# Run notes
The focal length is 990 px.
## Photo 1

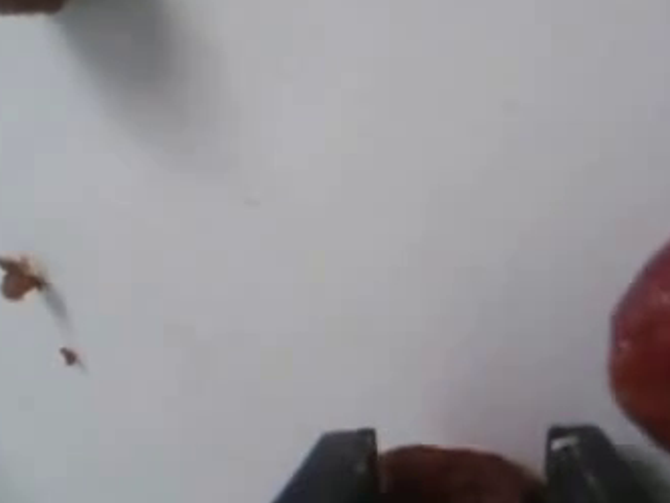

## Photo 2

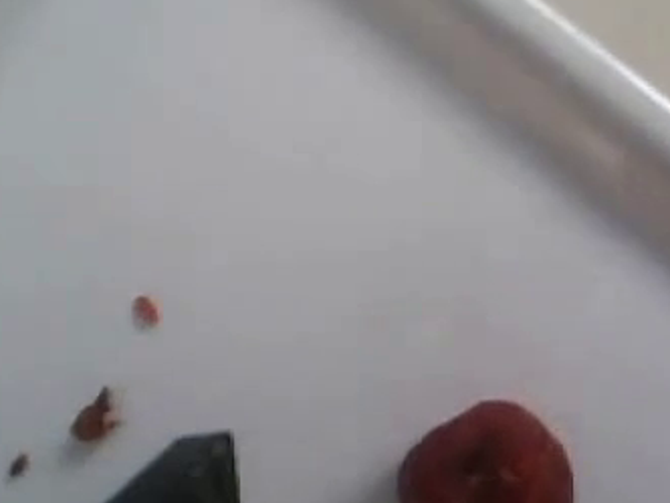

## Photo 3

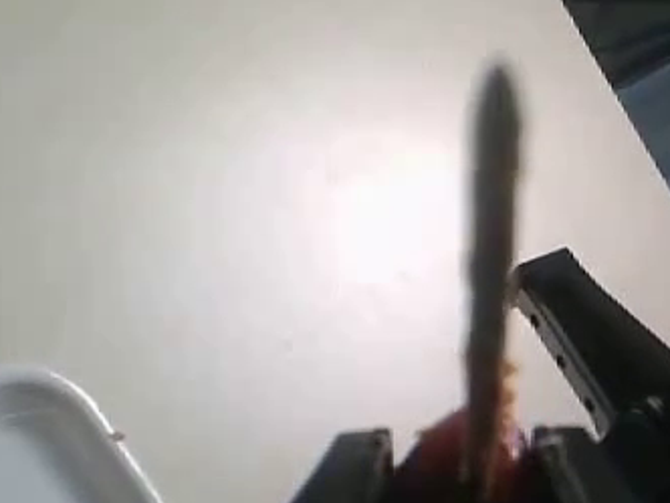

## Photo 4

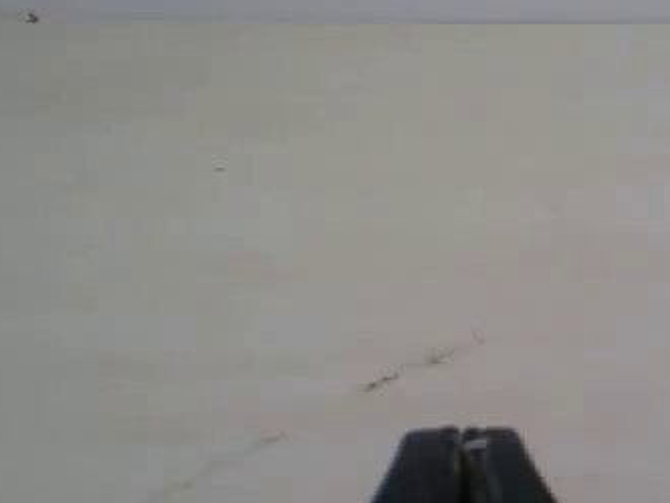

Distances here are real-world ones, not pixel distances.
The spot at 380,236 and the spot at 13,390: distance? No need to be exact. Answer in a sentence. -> I get 17 centimetres.
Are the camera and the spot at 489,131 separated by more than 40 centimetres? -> yes
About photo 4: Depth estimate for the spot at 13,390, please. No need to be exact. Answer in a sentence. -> That's 39 centimetres.
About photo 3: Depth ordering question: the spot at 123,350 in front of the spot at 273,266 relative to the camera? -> yes
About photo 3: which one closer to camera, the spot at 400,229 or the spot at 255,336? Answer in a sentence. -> The spot at 255,336 is closest.
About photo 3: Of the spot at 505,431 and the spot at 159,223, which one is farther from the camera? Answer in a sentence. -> The spot at 159,223 is deeper.
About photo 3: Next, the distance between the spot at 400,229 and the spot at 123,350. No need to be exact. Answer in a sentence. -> It's about 19 centimetres.
